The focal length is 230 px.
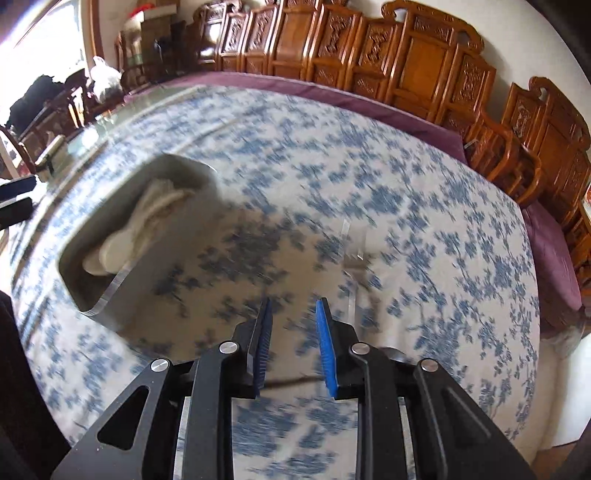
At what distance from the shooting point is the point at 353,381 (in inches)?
2.52

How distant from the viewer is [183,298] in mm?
203

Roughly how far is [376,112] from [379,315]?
0.886 m

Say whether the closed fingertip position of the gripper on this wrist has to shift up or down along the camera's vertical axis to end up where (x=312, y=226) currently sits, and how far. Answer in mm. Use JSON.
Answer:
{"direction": "up", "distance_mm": 63}

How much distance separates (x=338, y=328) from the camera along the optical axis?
0.091 metres

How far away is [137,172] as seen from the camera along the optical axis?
0.759 feet

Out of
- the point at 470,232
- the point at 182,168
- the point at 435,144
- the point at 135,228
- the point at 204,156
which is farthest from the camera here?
the point at 435,144

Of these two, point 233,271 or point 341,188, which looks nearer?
point 233,271

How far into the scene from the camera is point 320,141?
37.5 centimetres

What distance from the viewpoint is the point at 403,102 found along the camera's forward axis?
2.736 ft

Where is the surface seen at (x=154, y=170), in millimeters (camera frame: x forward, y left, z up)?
(255, 190, 107)

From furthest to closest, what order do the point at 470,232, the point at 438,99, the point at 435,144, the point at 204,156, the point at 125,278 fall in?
the point at 438,99, the point at 435,144, the point at 204,156, the point at 470,232, the point at 125,278

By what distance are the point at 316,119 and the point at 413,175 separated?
9.33 inches

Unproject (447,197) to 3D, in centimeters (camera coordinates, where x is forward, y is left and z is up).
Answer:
(32.0, -26.4, 9.0)

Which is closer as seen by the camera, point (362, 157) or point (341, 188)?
point (341, 188)

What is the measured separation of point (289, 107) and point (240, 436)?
1.937 feet

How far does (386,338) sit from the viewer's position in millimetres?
192

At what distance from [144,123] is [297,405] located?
2.211 ft

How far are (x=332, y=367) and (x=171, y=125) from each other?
559 mm

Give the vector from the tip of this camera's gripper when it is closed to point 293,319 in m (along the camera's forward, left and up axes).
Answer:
(0.071, 0.001, -0.027)

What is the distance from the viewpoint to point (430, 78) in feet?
2.242

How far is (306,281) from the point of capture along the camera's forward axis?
223mm

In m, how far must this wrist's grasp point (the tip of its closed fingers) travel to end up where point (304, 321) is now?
0.077

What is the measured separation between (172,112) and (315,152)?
0.431 meters

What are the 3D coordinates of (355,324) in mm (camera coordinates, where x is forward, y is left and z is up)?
(200, -58, -70)

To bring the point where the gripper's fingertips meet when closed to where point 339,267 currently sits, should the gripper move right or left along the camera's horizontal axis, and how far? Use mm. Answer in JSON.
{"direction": "right", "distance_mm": 46}

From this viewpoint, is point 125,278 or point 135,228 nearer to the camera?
point 125,278
